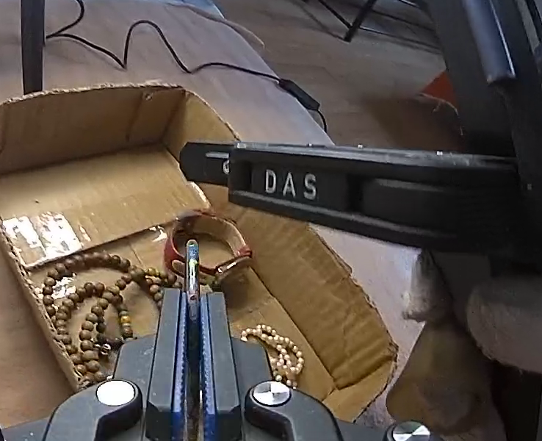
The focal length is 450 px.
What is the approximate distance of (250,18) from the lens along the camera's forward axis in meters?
1.474

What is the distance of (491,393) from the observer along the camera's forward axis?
125 millimetres

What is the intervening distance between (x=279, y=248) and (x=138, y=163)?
0.129m

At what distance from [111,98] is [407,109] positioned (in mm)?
1466

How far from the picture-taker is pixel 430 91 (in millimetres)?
1601

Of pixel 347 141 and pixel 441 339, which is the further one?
pixel 347 141

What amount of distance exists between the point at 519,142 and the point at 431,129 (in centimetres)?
161.1

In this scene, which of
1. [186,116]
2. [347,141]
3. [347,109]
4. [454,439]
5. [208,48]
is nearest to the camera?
[454,439]

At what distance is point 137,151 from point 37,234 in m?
0.118

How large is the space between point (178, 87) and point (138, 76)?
4.67 inches

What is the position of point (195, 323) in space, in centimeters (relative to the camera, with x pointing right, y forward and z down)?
(-1.9, 11.6, 2.7)

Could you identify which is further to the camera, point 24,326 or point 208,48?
point 208,48

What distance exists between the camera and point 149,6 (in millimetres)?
519

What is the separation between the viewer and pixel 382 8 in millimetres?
2301

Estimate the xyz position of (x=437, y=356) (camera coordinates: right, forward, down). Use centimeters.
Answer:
(5.5, 13.5, 4.4)

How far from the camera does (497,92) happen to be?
0.311ft

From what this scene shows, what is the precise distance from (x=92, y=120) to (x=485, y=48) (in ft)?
0.911

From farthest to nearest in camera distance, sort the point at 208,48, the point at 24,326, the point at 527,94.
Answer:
the point at 208,48 → the point at 24,326 → the point at 527,94

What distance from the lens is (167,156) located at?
36.1cm

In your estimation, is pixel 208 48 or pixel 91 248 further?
pixel 208 48

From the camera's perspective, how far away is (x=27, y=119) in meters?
0.257

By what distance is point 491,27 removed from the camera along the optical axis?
0.087m

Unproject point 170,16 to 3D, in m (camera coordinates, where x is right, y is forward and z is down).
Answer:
(-0.122, 0.528, -0.262)
